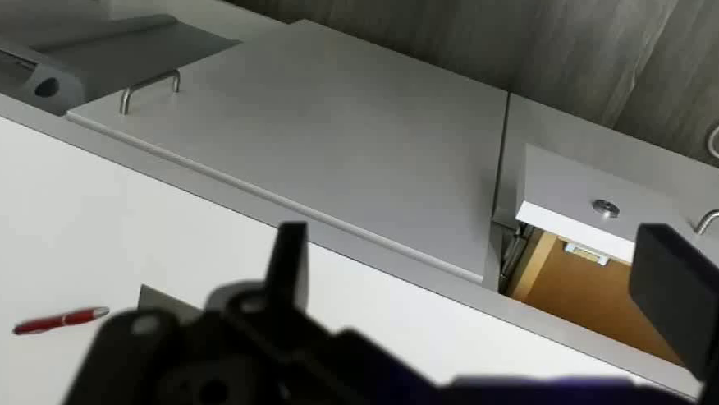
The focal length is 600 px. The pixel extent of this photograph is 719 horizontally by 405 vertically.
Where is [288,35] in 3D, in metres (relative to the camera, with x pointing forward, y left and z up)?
(1.026, 0.123, 0.288)

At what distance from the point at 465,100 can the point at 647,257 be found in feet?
2.933

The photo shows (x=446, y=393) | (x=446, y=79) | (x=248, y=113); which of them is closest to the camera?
(x=446, y=393)

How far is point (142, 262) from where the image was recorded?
0.542 metres

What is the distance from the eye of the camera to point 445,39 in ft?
4.096

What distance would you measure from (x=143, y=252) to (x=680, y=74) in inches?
43.01

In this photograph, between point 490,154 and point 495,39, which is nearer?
point 490,154

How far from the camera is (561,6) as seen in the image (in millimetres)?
1183

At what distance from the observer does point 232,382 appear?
0.110 metres

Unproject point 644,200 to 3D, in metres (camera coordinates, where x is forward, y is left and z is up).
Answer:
(0.609, -0.286, 0.002)

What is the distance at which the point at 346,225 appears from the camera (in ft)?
1.784

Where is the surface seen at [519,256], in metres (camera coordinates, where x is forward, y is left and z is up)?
(0.569, -0.150, -0.050)

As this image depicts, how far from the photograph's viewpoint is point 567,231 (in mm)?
517

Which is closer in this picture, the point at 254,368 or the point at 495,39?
the point at 254,368

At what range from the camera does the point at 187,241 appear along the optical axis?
0.523 m

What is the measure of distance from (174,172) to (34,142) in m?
0.122

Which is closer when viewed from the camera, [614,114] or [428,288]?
[428,288]

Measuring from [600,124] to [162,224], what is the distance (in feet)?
3.319

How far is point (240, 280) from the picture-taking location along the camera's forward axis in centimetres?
52.0

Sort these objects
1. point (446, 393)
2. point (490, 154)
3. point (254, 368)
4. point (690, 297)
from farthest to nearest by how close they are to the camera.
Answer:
1. point (490, 154)
2. point (690, 297)
3. point (254, 368)
4. point (446, 393)

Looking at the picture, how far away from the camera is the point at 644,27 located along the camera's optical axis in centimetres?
116.6

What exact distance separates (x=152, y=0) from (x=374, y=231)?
87.7 cm

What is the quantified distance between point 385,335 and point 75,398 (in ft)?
1.473
